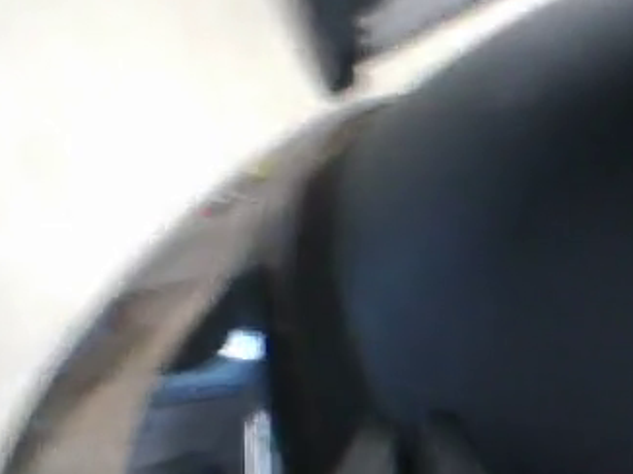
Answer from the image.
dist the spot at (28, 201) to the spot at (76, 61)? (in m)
They're about 0.121 m apart.
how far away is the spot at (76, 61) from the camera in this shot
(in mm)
Looks like 708 mm.
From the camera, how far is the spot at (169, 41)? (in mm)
Close to 708 mm.
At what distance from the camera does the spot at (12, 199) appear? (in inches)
It's roughly 25.5 in from the lens.
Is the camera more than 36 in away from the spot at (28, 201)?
No
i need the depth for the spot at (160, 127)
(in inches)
Somewhere near 26.2 in.
